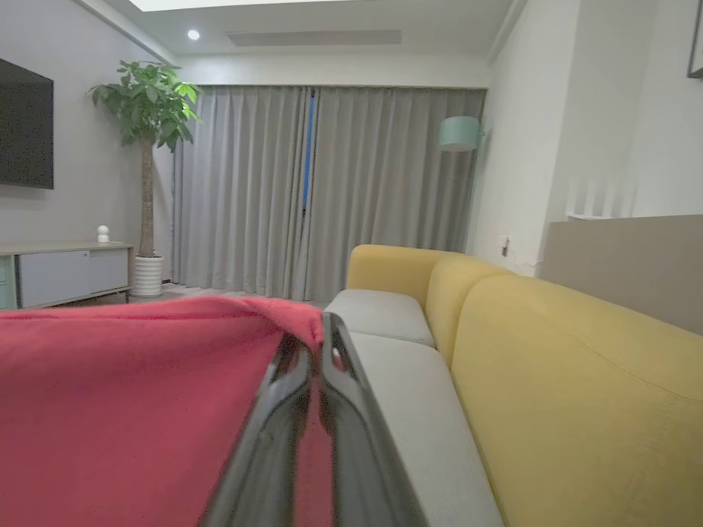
Give me the range from the camera to the plant at (148, 145). Answer in meters.
3.07 metres
I want to know how far point (353, 266) is from the camera. Answer in meters.
2.76 metres
Give the depth of point (201, 269) relative to the camera. Answer in meters.
3.80 metres
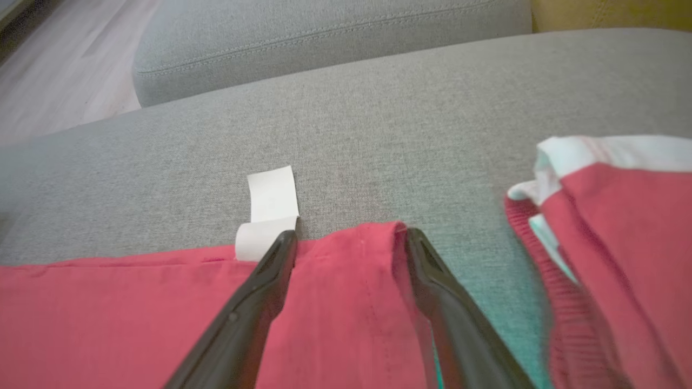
Give me the range from the camera to the white tag at (273, 200). Answer in meters.
0.14 metres
I want to know how far point (251, 170) is from the camera. Answer in meters.
0.15 metres
Give the depth of point (431, 155) relative to the camera. Answer in meters.
0.14 metres
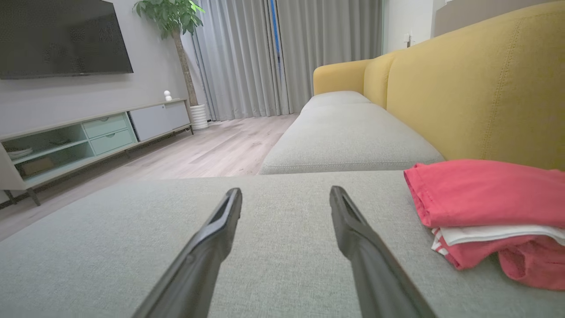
Give me the range from the camera to point (52, 79). Answer in meters.
1.73 metres
I want to know how far point (231, 53) is from the camera. Answer in meters.
3.50 metres
Give the depth of the TV stand at (88, 137) relative to the camera. Answer in meters.
1.75 metres
